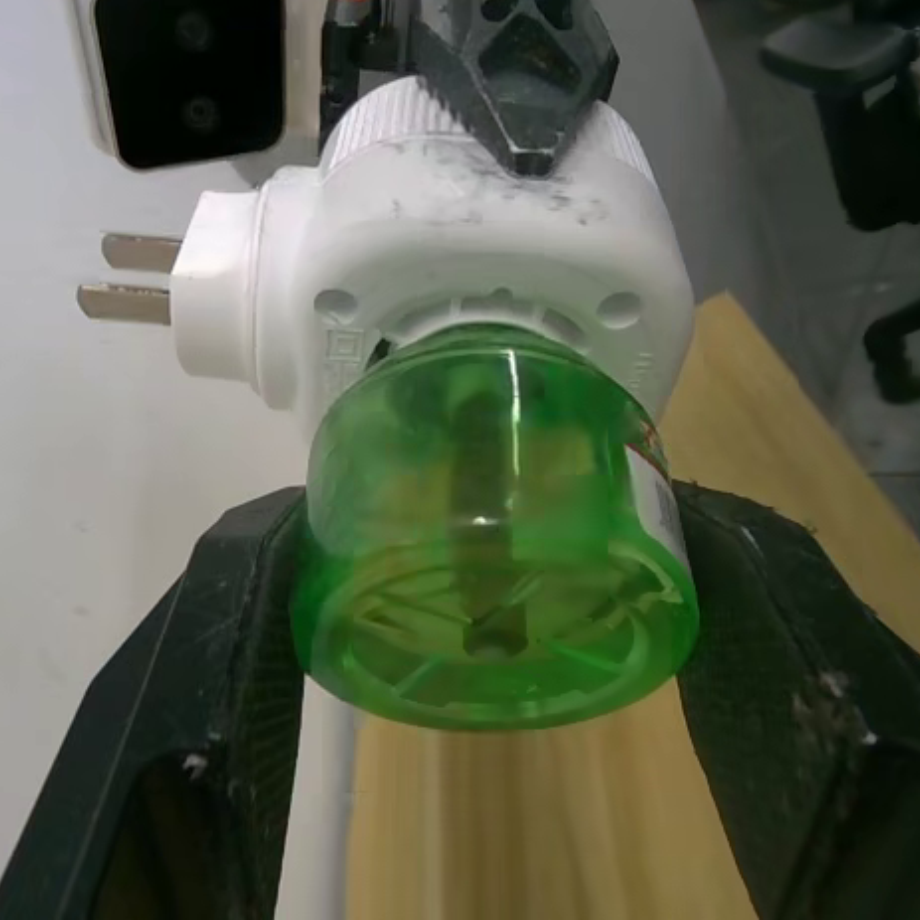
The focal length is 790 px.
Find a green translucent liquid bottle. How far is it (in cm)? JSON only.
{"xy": [485, 553], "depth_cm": 7.3}
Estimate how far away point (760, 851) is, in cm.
7.1
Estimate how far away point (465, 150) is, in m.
0.094
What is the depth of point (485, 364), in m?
0.081
